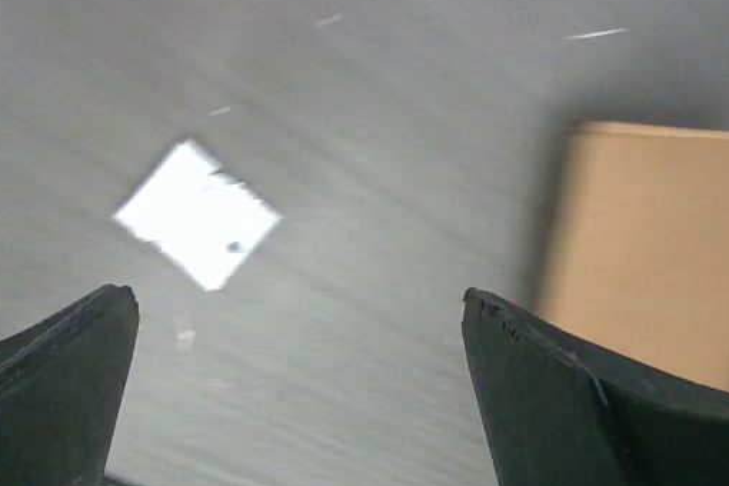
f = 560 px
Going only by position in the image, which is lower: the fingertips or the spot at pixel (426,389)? the spot at pixel (426,389)
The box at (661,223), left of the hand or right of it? right
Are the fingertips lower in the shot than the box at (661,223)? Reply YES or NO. YES
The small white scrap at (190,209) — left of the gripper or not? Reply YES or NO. YES
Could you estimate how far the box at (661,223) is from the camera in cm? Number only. 33.8
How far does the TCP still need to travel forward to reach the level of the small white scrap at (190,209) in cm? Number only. 11.9
